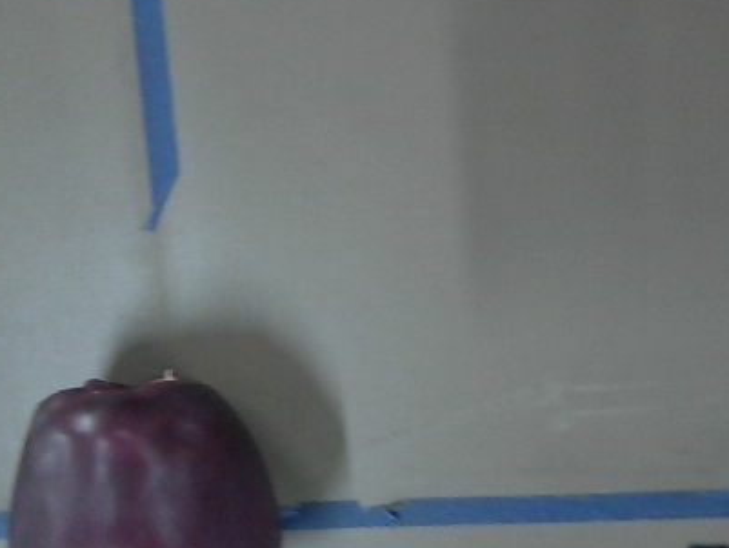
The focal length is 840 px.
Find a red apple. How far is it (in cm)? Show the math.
Location: (148, 468)
Edges: (9, 522), (277, 522)
Size in the image = 277 - 9 = 268 px
Physical size ~ 7.8 cm
Depth = focal length * physical size / size in the image = 840 * 7.8 / 268 = 24.4 cm
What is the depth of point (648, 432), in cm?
27.0
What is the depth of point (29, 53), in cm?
26.1
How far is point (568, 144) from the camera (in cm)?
25.5
